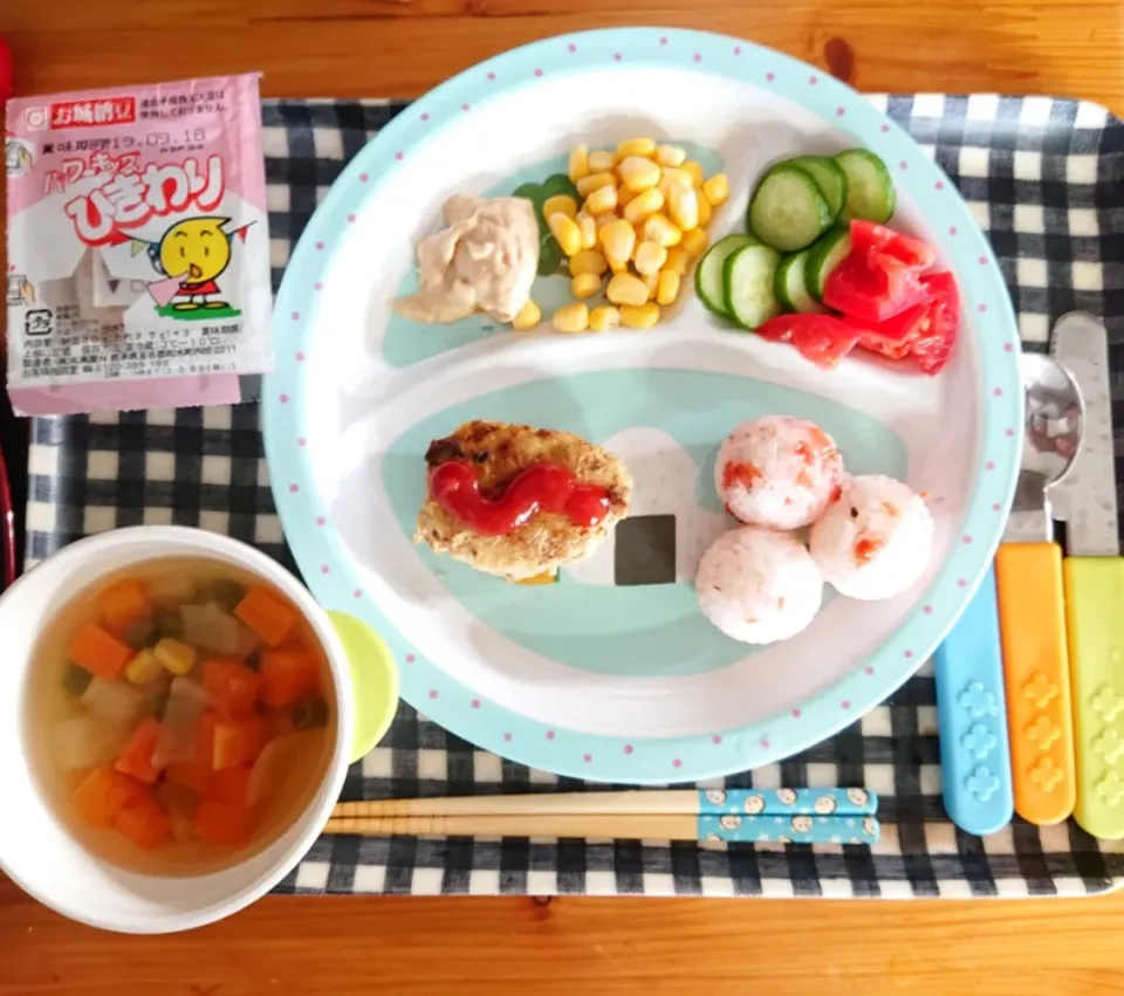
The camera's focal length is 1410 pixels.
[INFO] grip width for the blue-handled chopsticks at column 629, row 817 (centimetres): 1.2
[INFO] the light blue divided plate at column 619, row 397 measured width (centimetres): 22.2
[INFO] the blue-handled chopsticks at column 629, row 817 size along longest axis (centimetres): 16.0
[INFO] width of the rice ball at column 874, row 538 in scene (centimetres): 3.6
